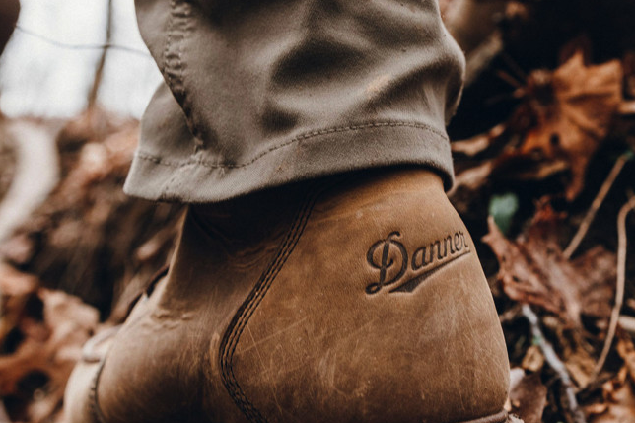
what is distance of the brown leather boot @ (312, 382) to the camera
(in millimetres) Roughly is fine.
The scene depth at the brown leather boot @ (312, 382) is 356 mm.
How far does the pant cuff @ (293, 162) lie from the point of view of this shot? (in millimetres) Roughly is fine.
From where the picture was taken, the pant cuff @ (293, 162) is about 361 mm away.
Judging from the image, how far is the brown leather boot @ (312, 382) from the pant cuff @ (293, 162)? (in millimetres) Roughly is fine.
A straight line from the brown leather boot @ (312, 382) to the pant cuff @ (293, 162) would be 88 mm long.
